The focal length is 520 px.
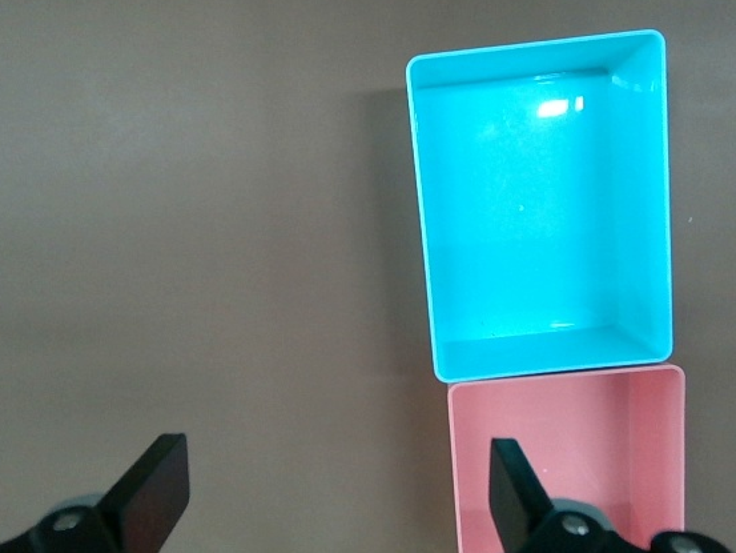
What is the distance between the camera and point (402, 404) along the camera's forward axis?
635 millimetres

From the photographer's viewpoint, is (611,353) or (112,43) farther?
(112,43)

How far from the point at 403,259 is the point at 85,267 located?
381 millimetres

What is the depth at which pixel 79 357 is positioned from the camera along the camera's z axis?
0.640m

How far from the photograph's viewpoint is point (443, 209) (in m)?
0.591

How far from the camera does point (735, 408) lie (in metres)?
0.618

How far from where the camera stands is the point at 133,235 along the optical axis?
0.612 m

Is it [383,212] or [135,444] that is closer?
[383,212]

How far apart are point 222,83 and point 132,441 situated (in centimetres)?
45.4

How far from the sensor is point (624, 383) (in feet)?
2.024

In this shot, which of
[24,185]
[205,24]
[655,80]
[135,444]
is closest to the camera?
[655,80]

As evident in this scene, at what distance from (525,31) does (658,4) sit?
0.147 meters

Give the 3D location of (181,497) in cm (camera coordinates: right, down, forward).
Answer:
(-5.3, 6.2, 14.7)

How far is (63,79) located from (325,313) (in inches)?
15.88

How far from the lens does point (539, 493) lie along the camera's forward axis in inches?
4.67

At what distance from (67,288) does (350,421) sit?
380mm

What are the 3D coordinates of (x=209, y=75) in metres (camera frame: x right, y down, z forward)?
(-0.179, -0.227, 0.577)

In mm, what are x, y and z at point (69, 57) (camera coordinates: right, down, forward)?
(-339, -248, 580)

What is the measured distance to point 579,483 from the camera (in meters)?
0.641

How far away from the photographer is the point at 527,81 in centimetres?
56.4

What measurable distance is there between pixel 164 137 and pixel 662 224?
0.541 metres

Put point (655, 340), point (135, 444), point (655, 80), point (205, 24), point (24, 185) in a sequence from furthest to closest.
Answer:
point (135, 444) → point (24, 185) → point (205, 24) → point (655, 340) → point (655, 80)
